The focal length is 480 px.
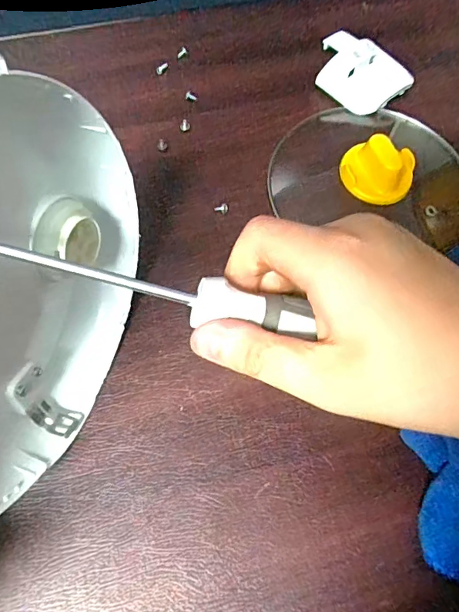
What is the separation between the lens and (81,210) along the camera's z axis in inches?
10.24

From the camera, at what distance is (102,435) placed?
11.97 inches

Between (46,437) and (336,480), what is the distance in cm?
18.0

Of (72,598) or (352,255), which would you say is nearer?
(352,255)

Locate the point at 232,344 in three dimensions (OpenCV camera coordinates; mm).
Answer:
(1, 15, 179)

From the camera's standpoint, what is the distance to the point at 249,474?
298 mm

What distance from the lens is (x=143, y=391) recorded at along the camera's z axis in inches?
12.40

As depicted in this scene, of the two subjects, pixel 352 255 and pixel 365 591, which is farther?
pixel 365 591

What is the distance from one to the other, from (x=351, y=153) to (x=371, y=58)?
0.126m

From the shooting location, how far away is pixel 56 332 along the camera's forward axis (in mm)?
306

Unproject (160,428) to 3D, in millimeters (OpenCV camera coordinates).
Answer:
(-44, 79, 307)

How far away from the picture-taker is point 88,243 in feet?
0.860

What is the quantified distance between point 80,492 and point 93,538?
27 mm

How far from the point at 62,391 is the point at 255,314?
0.172m

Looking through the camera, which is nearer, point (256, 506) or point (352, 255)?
point (352, 255)

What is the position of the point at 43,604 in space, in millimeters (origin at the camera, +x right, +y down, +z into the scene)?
(-105, 168, 269)

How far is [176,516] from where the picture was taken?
288mm

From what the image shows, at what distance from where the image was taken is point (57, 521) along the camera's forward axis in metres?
0.285

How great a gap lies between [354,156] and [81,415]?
0.269 m

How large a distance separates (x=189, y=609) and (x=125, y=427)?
0.359 feet

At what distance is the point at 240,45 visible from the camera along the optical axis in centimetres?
43.4
